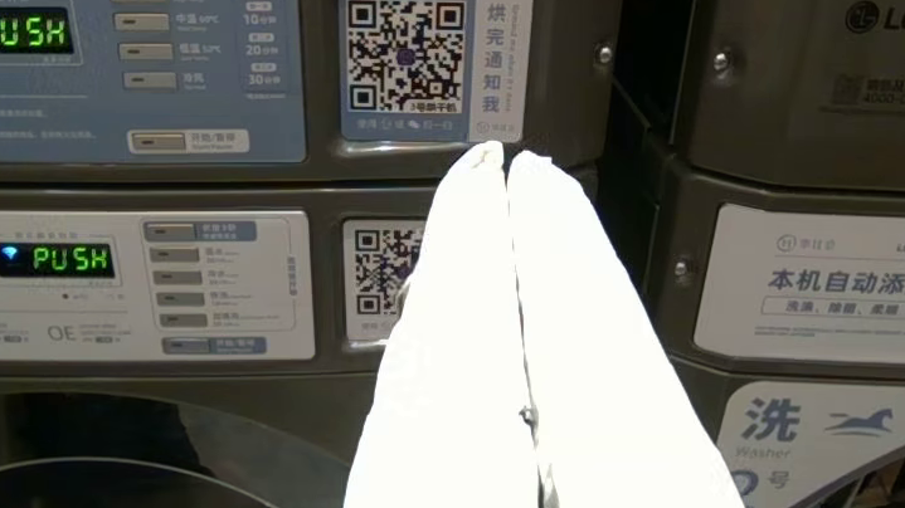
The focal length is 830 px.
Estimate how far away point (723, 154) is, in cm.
48.3
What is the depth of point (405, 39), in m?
0.434
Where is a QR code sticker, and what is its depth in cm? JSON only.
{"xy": [404, 33], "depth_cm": 43.2}
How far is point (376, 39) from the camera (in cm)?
43.2
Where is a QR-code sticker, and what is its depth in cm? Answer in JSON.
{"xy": [382, 240], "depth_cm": 49.0}
